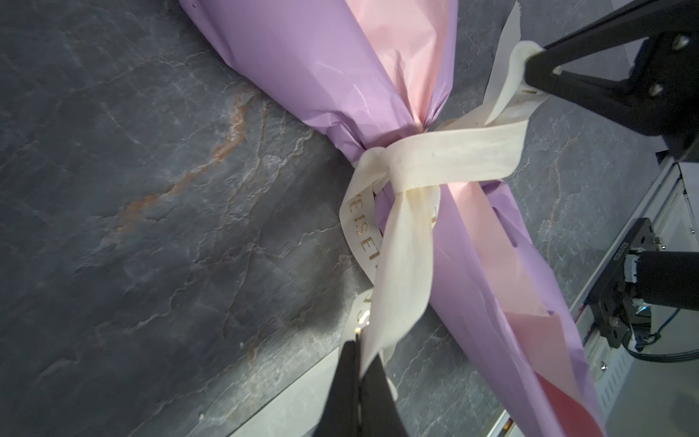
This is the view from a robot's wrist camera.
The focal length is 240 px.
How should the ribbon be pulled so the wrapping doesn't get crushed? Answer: Gently and evenly, by its ends.
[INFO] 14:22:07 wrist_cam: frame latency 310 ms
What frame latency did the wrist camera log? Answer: The wrist camera logged a frame latency of 310 ms.
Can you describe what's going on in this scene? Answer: A bundle of purple and pink wrapping lies on a dark, veined surface with a cream ribbon looped around its middle. Black gripper jaws hold the ribbon near the bottom of the view, and another black gripper holds it at the upper right. Some machinery with a cable is visible at the right edge.
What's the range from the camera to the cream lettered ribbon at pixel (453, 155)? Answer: 10.9 cm
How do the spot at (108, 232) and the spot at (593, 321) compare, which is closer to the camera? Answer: the spot at (108, 232)
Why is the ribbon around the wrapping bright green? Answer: It isn't green; it's cream.
